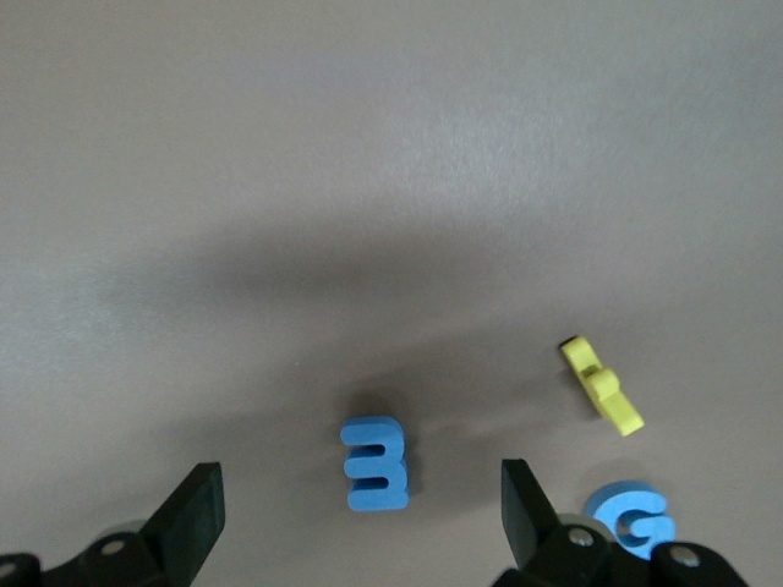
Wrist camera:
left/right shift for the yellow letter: right 3.3 inches
